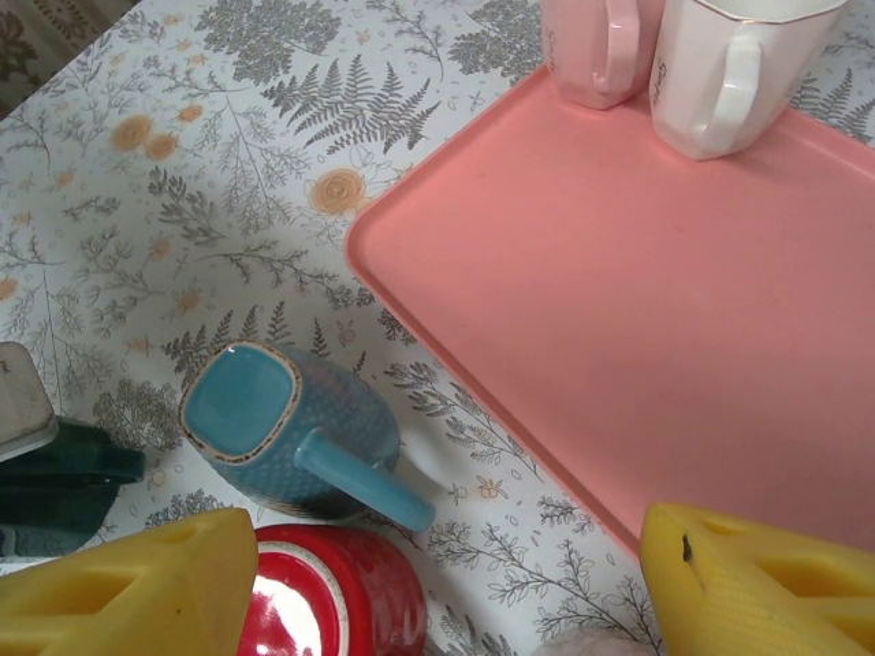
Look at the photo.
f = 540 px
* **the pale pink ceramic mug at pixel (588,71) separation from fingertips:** 0.319 m
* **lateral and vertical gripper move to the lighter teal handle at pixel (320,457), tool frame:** left: 0.050 m; down: 0.068 m
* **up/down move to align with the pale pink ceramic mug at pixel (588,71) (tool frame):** up: 0.076 m
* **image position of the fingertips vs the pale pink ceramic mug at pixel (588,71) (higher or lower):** lower
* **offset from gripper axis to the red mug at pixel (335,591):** left: 0.040 m; down: 0.101 m
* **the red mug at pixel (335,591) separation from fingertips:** 0.128 m
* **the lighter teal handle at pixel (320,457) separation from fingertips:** 0.135 m
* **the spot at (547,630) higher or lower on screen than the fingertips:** lower
